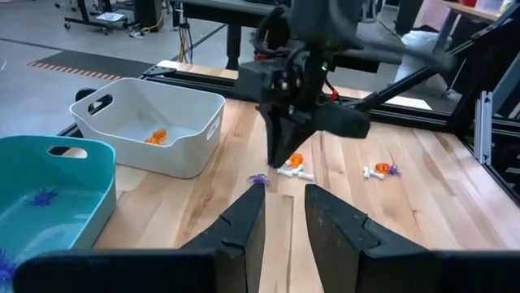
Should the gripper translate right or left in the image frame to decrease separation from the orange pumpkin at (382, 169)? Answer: right
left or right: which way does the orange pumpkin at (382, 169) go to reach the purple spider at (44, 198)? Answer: left
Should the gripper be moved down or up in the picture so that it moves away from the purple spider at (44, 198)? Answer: up
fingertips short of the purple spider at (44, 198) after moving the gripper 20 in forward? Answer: no
